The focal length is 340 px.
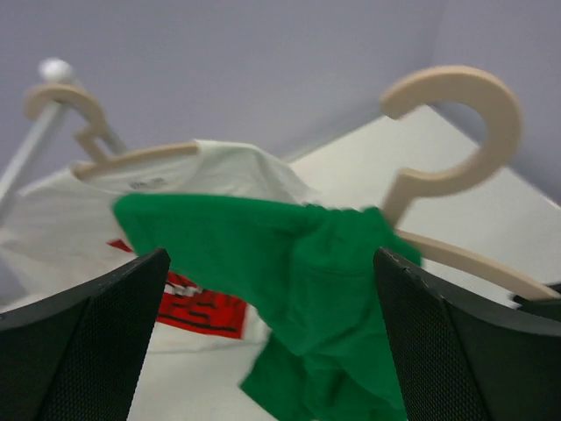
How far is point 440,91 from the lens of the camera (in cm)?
16.4

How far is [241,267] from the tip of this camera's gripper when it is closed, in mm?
111

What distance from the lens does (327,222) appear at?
0.764ft

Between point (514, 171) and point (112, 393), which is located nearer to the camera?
point (112, 393)

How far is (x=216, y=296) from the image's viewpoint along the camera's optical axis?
64.4 centimetres

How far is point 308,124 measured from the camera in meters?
0.822

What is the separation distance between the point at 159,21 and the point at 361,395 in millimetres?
627

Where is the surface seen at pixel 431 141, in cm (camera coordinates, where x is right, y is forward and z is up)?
(35.3, 82.4, 17.3)

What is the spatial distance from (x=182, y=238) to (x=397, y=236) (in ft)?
0.488

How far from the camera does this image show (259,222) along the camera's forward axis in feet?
0.764

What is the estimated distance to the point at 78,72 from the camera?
491mm

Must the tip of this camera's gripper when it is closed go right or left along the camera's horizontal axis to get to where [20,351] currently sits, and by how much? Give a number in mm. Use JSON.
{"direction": "left", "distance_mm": 45}

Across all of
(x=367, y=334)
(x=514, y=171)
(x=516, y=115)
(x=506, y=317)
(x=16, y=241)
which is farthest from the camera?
(x=514, y=171)

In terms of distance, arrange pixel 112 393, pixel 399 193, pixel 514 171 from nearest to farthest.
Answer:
pixel 112 393 → pixel 399 193 → pixel 514 171

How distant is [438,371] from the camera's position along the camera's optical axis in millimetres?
86

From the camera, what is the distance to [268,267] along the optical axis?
25.8 centimetres

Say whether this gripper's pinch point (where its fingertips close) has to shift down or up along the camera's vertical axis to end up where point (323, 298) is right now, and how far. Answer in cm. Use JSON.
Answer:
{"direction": "down", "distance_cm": 4.0}

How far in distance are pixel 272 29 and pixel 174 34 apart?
0.565 feet

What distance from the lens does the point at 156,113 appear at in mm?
601

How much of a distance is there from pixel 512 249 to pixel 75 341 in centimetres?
76.0

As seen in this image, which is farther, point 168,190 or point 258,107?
point 258,107

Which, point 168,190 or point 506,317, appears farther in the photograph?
point 168,190

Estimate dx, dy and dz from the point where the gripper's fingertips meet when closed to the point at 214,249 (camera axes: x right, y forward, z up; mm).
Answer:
(-43, 98, -2)

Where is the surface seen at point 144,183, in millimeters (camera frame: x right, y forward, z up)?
(-207, 497, 43)

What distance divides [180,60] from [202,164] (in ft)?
0.666

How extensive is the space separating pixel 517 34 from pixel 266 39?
1.619 feet

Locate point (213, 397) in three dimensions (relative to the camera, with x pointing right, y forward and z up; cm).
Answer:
(-12.2, 57.1, -31.1)
